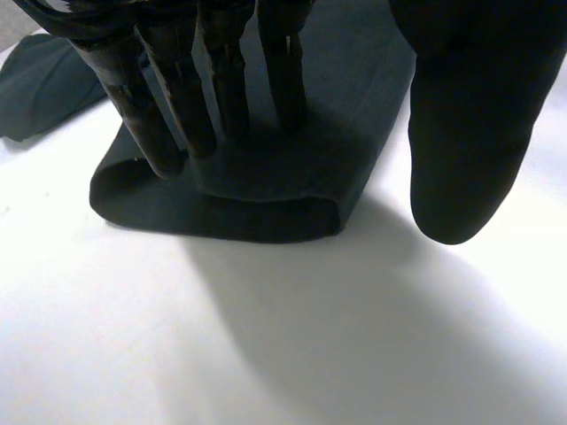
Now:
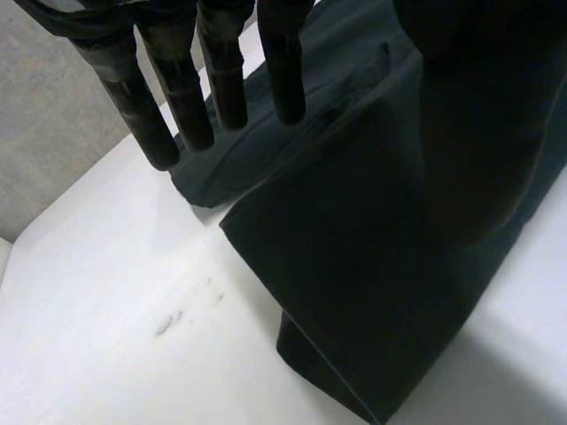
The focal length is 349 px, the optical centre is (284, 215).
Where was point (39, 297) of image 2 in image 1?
out of view
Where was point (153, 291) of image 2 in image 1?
out of view
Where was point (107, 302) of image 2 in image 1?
out of view
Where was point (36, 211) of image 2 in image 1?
out of view
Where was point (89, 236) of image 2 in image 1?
out of view
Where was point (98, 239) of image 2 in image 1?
out of view
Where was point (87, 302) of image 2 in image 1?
out of view
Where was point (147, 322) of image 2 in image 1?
out of view
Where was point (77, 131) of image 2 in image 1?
out of view
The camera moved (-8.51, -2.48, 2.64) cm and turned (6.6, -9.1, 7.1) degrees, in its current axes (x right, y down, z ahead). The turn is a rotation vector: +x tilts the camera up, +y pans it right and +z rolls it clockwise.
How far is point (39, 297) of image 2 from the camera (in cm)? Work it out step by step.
Match in image 1: out of view, so can't triangulate
Depth ≈ 43.0 cm
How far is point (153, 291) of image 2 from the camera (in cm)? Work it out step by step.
Match in image 1: out of view, so can't triangulate
Depth ≈ 30.1 cm
